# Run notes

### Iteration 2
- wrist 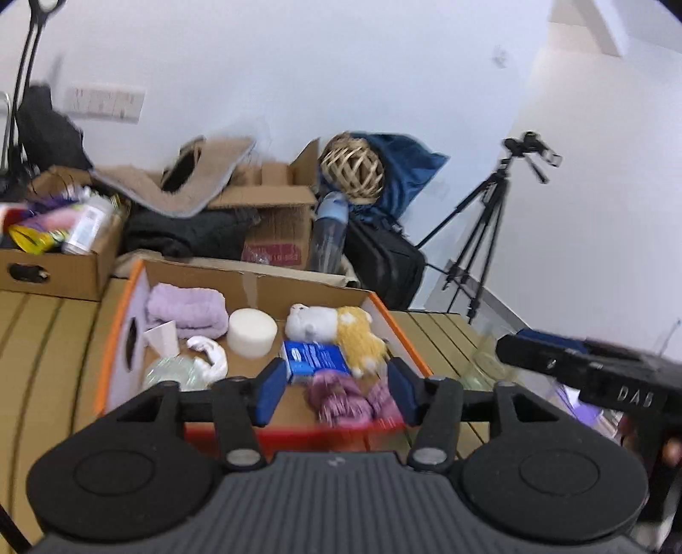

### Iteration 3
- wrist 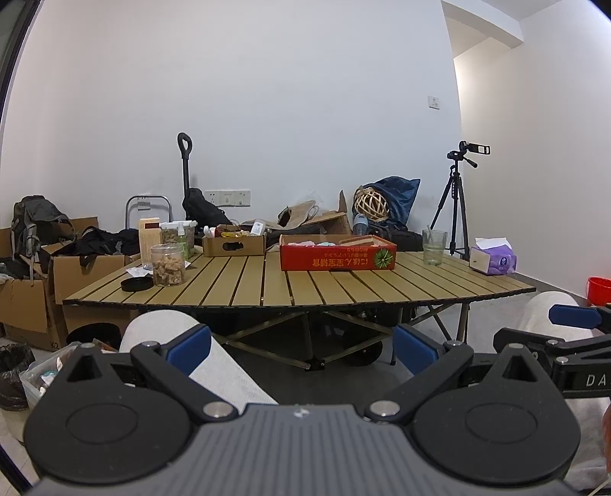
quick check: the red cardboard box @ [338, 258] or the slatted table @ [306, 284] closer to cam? I'd say the slatted table.
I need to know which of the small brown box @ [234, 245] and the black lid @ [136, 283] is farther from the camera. The small brown box is the farther one.
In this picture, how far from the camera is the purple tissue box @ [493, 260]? 27.4 in.
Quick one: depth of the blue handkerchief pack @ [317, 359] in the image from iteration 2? Maybe 14.6 in.
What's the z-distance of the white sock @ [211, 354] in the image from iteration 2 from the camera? Its depth is about 12.5 in.
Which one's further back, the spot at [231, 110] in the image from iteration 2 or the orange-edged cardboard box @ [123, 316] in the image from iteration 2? Farther: the spot at [231, 110] in the image from iteration 2
